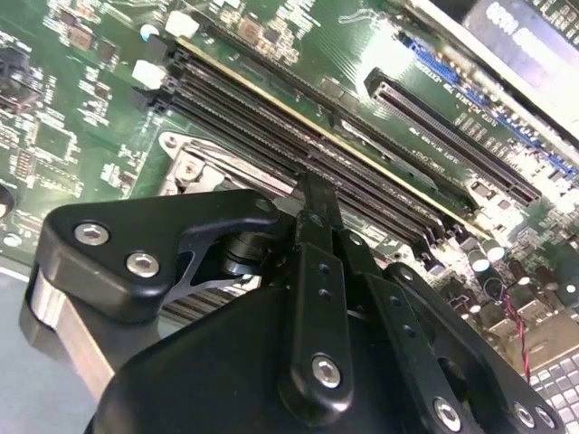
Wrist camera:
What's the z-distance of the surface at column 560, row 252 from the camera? 18.6 cm from the camera.
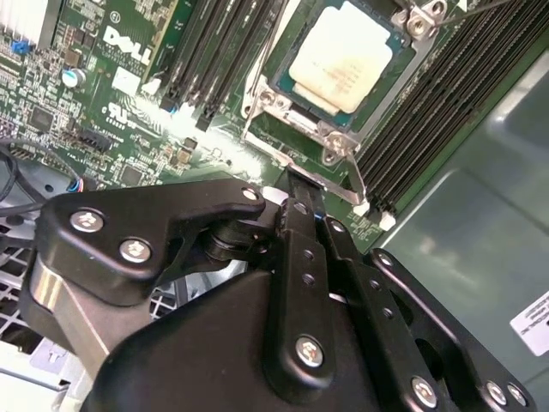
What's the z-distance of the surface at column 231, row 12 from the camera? 17.1 cm from the camera.
